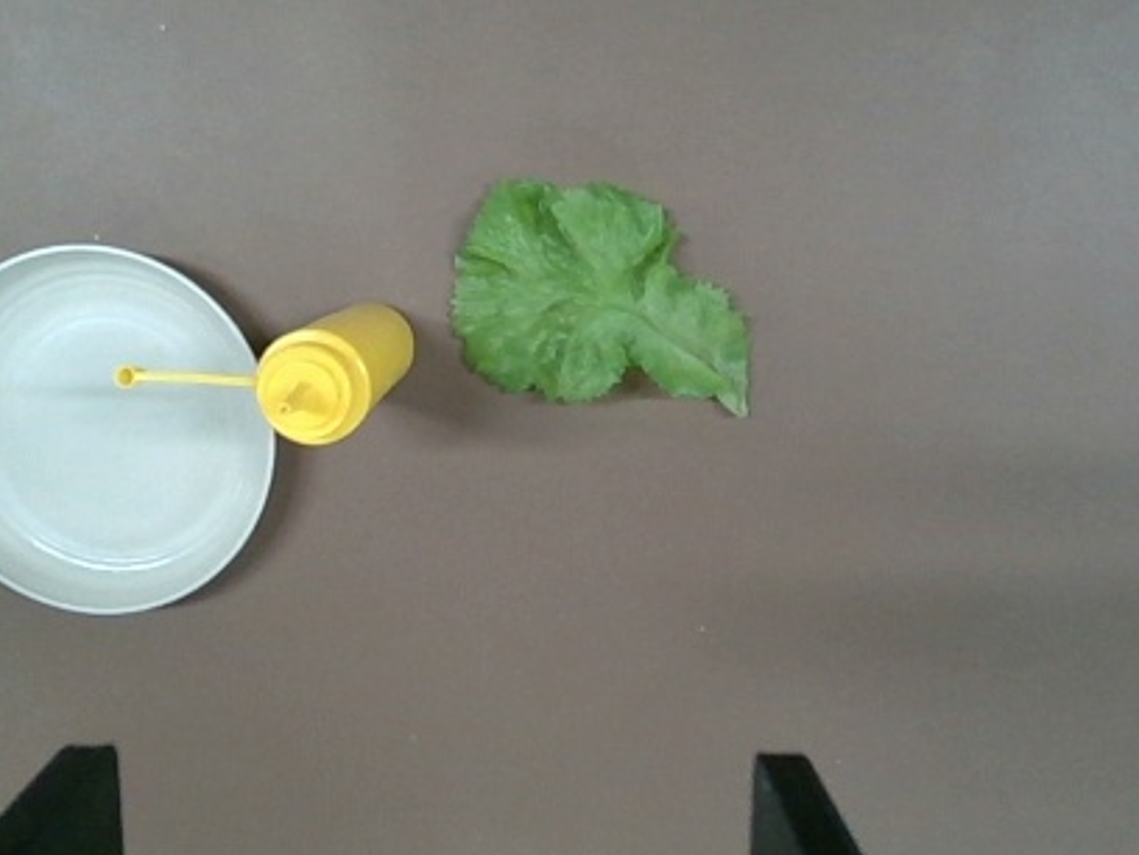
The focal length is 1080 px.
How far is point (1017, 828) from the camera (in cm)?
59.7
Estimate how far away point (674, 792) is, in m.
0.605
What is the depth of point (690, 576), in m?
0.586
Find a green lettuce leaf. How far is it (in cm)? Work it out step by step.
Location: (576, 297)
Edge pixels: (457, 283), (732, 304)
Apparent size = √((732 − 457)² + (304 − 283)²) = 276 px
Real size ≈ 14.2 cm
Depth = focal length × real size ÷ apparent size = 1080 × 14.2 ÷ 276 = 55.6 cm
